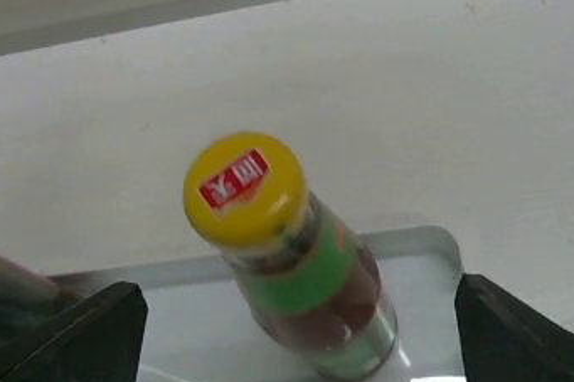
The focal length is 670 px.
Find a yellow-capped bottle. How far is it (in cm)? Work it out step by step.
Pixel: (308, 278)
Endpoints: (245, 294), (339, 221)
Span in the image = √((339 − 245)² + (294 − 221)²) = 119 px
Actual span ≈ 3.8 cm
Distance from the camera = focal length × actual span ÷ span in the image = 670 × 3.8 ÷ 119 = 21.4 cm
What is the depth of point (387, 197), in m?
0.37
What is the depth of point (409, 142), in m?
0.38
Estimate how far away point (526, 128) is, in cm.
37.3
